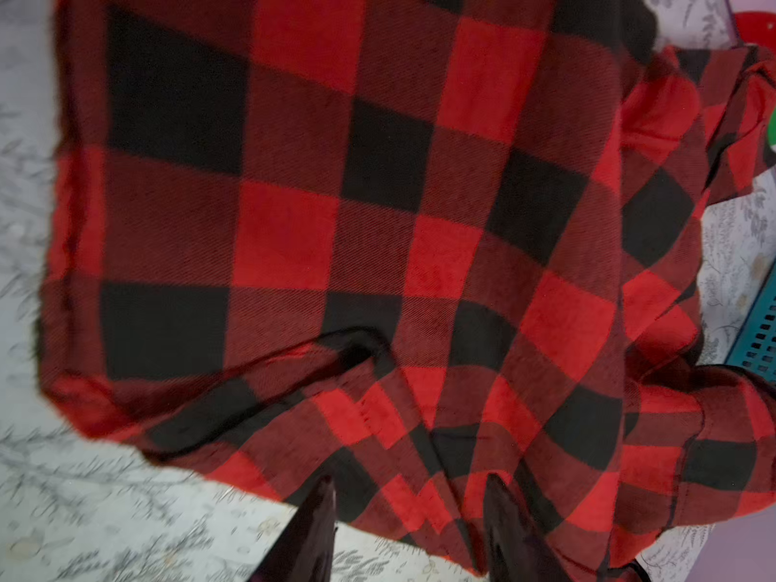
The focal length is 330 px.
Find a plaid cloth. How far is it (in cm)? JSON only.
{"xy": [374, 253], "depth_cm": 16.0}
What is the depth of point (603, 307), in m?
0.153
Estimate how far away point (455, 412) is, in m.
0.211
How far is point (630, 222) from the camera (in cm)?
18.5
